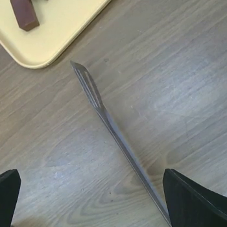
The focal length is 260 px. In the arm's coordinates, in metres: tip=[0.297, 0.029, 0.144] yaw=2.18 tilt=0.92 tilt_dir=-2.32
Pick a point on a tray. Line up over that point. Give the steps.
Tray: pixel (67, 24)
Where the gripper would land: (127, 163)
Error right in the image ≈ -0.064 m
Error up in the image ≈ 0.155 m
Image right, in the arm's axes = (cos(yaw), sin(yaw)) = (cos(2.18), sin(2.18)) = (-0.572, 0.820)
Image up, in the arm's axes = (-sin(yaw), cos(yaw)) = (-0.820, -0.572)
Move = error right × image right + error up × image up = -0.064 × (-0.572, 0.820) + 0.155 × (-0.820, -0.572) = (-0.090, -0.141) m
New position = tip + move = (0.297, 0.029) + (-0.090, -0.141) = (0.207, -0.112) m
Length of the move = √((-0.090)² + (-0.141)²) = 0.167 m
Lined up already (within 0.02 m)? 0.167 ≥ 0.02, so no
